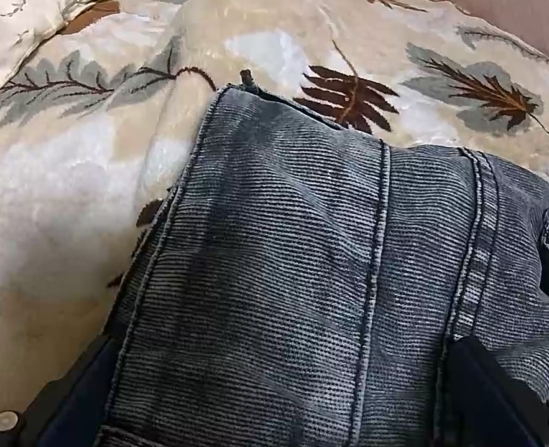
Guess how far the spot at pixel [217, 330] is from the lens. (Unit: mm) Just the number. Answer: 94
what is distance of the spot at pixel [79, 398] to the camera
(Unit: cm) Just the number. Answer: 7.4
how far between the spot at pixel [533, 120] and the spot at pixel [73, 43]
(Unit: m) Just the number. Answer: 0.346
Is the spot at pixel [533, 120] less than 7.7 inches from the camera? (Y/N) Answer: N
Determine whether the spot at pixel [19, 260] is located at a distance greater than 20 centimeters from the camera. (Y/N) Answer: N
